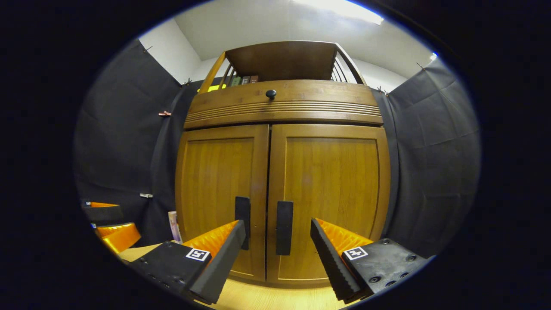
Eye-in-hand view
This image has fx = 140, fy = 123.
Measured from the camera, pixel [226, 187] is 296 mm away.
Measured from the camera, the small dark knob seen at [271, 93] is 303 mm away.
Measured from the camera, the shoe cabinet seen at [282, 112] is 306 mm away.
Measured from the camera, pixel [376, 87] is 940 mm away.
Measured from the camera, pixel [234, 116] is 322 mm away.
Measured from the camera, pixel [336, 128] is 278 mm away.
